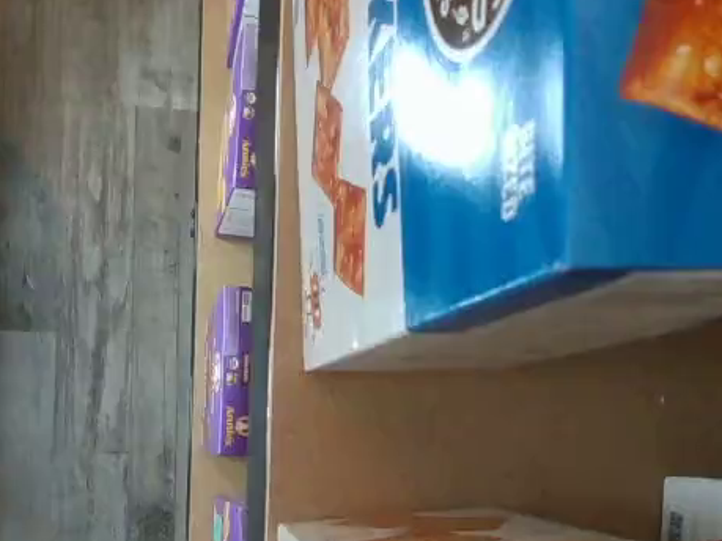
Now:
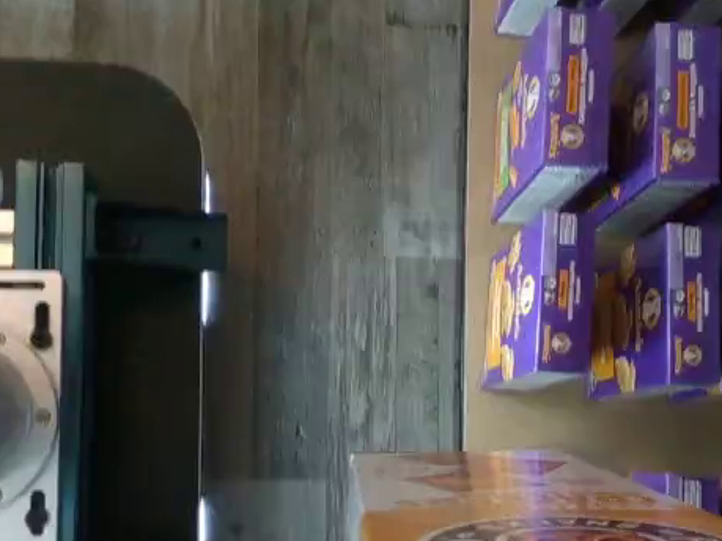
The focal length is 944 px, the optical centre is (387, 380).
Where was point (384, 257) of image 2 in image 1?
[122, 105]
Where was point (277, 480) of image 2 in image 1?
[2, 331]
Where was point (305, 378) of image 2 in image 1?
[34, 227]
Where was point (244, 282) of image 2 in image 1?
out of view
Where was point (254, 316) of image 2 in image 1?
out of view
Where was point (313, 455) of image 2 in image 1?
[42, 306]
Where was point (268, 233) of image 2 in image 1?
out of view
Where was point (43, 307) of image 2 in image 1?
out of view
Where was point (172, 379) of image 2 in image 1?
out of view
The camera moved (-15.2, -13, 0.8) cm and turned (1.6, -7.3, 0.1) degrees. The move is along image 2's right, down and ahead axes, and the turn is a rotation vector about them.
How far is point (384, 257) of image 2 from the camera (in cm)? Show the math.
Match in image 1: (122, 105)
Lens distortion: small
With the camera's turn undone = (122, 105) rotated by (-1.6, 7.3, -0.1) degrees = (249, 141)
Parallax in x = 249 - 384 = -135 px
Pixels from centre = 249 - 387 = -138 px
Depth = (focal length * move right - pixels from centre * move ahead) / parallax = (944 * (-15.2) - (-138) * 0.8) / (-135) = (-14348.8 - (-110.4)) / (-135) = -14238.4 / (-135) = 105.5 cm
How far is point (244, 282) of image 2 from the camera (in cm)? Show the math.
Match in image 1: out of view, so can't triangulate
Depth by eye ~ 104.1 cm
